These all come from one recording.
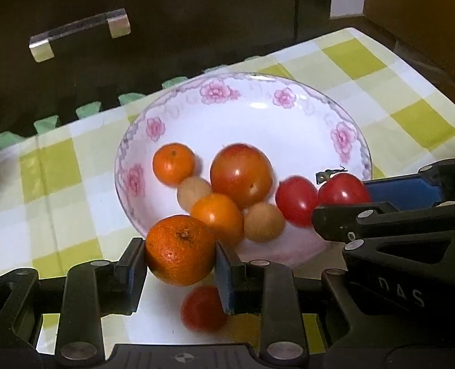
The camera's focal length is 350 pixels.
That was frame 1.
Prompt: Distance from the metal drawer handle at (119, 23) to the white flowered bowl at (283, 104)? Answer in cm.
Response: approximately 16.0 centimetres

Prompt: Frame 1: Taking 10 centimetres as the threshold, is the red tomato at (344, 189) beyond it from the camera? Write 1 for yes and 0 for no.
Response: 1

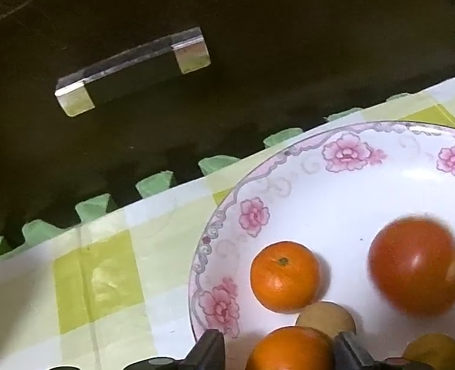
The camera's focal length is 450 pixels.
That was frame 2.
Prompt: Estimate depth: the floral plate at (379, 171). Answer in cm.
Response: approximately 23.9 centimetres

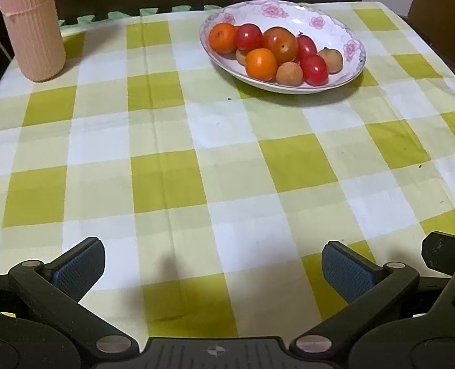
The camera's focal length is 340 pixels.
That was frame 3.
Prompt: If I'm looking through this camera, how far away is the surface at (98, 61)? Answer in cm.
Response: approximately 35.9 centimetres

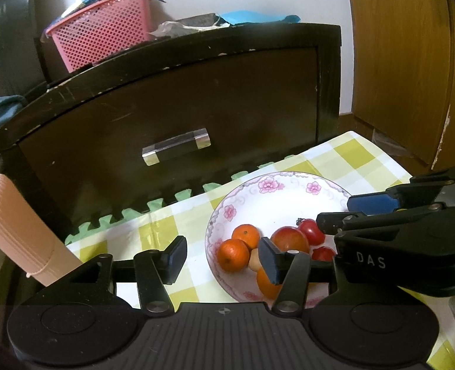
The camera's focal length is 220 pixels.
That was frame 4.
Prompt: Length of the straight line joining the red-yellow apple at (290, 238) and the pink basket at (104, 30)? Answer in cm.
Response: approximately 51.7 centimetres

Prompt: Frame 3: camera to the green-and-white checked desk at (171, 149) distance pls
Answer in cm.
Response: approximately 28.9 centimetres

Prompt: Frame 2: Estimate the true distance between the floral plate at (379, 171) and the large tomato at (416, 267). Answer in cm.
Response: approximately 8.7 centimetres

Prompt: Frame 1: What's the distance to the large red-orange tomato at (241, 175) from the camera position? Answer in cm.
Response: approximately 22.6 centimetres

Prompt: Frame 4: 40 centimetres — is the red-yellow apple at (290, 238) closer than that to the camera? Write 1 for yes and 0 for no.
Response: 1

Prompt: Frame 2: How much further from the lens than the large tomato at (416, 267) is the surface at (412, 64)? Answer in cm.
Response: approximately 13.4 centimetres

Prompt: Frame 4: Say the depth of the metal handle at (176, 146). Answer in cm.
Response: approximately 27.7 centimetres

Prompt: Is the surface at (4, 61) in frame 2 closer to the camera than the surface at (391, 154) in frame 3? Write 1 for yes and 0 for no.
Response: 1

